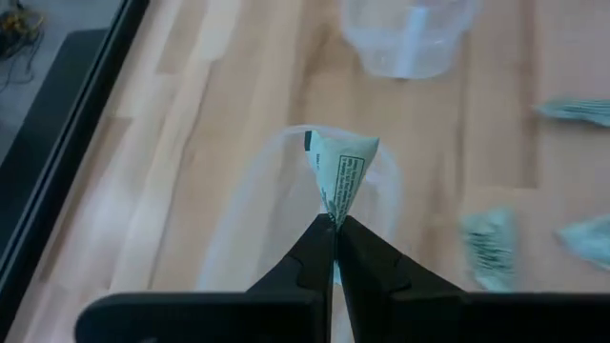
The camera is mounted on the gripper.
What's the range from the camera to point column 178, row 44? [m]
0.332 meters

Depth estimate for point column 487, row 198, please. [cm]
19.2 centimeters

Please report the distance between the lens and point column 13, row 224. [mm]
309 millimeters

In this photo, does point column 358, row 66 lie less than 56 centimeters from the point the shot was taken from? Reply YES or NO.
YES

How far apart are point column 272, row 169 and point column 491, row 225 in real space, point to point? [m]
0.156 meters

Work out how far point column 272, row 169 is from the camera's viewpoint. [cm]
24.7 centimeters

